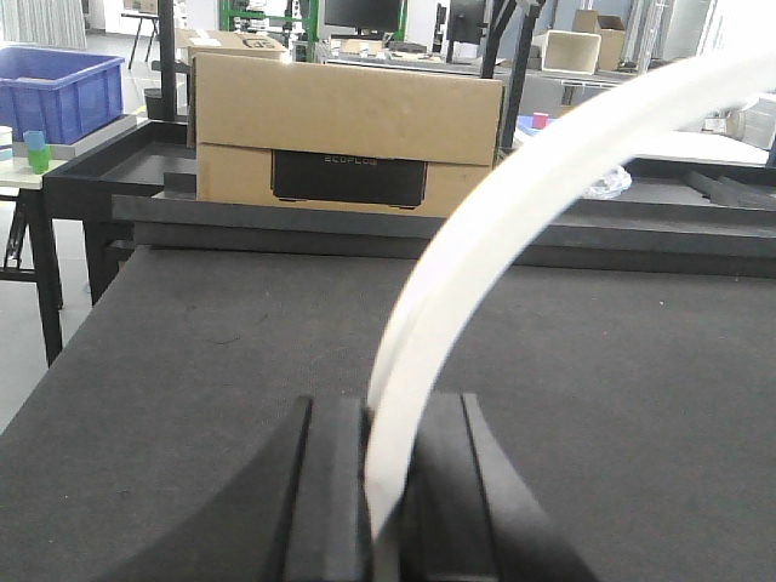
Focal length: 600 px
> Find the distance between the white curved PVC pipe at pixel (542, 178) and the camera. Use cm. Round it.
9 centimetres.
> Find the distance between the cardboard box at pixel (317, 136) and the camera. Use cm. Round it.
89 centimetres.
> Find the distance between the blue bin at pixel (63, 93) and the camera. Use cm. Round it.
136 centimetres.
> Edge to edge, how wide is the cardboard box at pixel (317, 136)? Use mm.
211 millimetres.
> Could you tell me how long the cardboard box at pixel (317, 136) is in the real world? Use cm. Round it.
45 centimetres.
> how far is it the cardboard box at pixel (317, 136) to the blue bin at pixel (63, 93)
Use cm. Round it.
80 centimetres.
